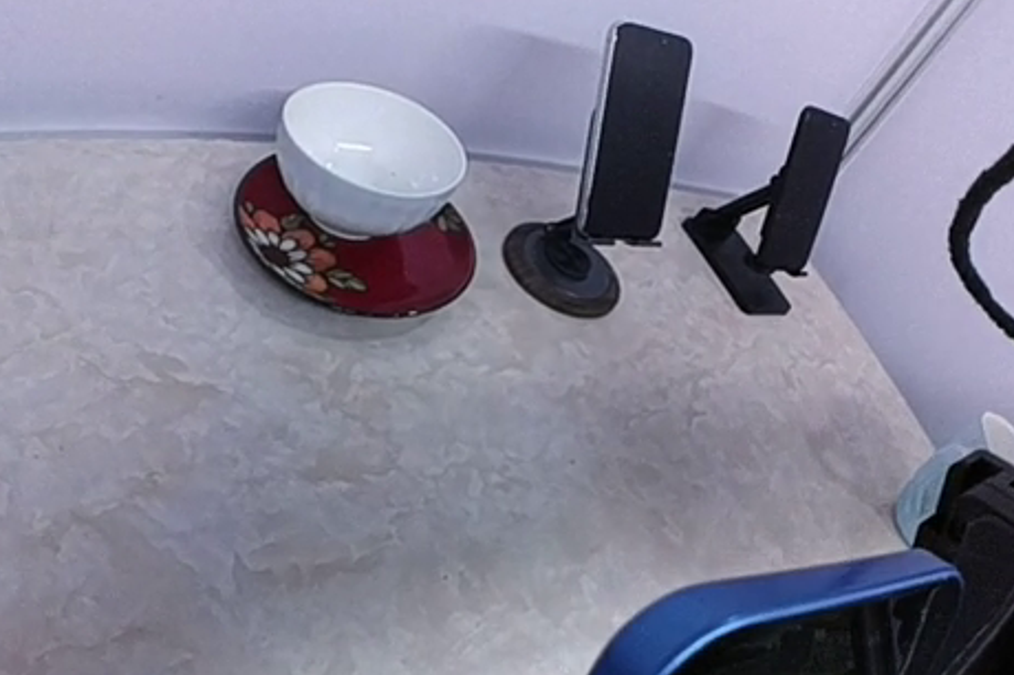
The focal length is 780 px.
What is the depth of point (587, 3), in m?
0.54
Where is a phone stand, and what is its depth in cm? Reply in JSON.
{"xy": [558, 265], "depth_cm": 54.4}
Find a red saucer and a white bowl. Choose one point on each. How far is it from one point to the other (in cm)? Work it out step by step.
Red saucer: at (415, 272), depth ≈ 48.2 cm
White bowl: at (375, 133), depth ≈ 48.1 cm
Gap in the image plane ≈ 10.0 cm
Depth gap = 48.2 − 48.1 = 0.1 cm
Distance = √(gap in the image plane² + depth gap²) = √(10.0² + 0.1²) = 10.0 cm
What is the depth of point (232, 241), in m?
0.45
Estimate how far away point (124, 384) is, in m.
0.36
